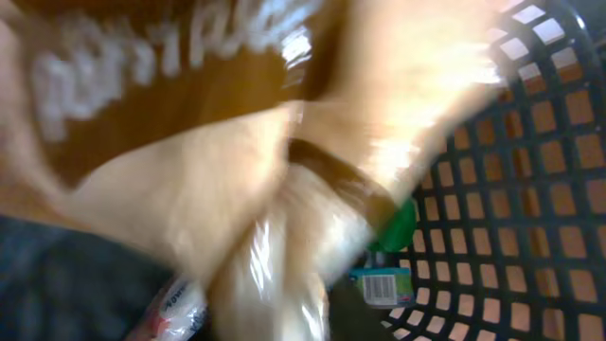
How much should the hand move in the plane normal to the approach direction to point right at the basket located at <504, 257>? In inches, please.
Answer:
7.2 to the right, 4.7 down
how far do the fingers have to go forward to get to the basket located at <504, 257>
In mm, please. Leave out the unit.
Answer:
145
